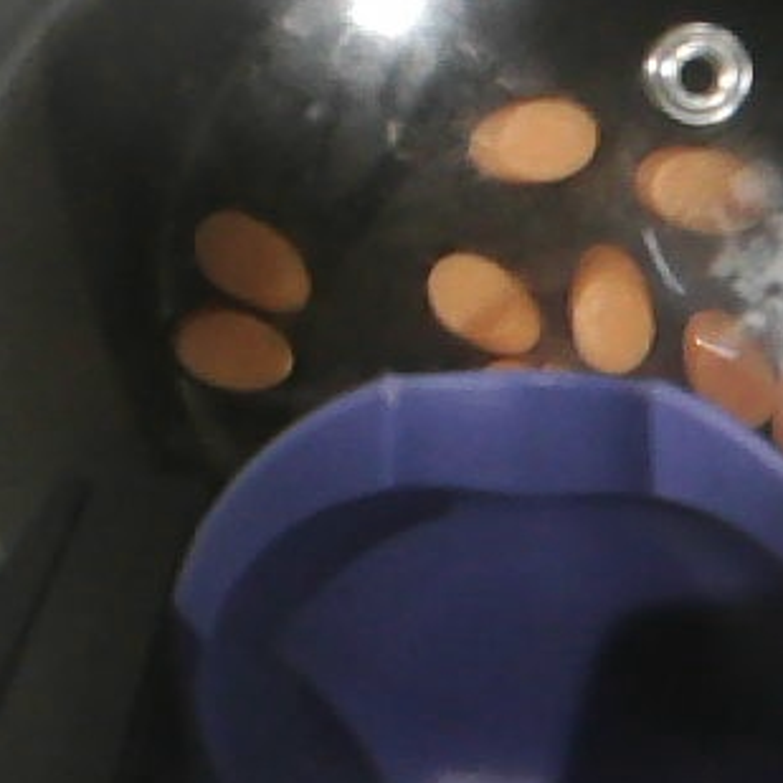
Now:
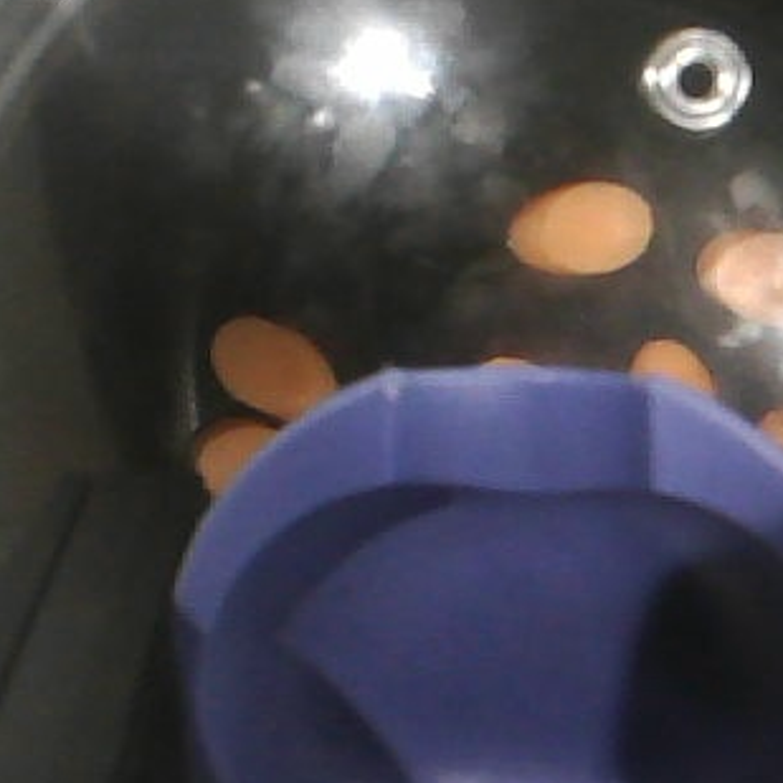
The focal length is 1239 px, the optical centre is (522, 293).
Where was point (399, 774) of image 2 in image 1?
moved
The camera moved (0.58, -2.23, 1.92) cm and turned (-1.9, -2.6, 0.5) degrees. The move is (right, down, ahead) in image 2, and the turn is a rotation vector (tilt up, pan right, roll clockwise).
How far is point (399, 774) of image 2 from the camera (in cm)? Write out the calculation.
Same point in image 1: it moved, so can't triangulate
Depth ~ 9.2 cm
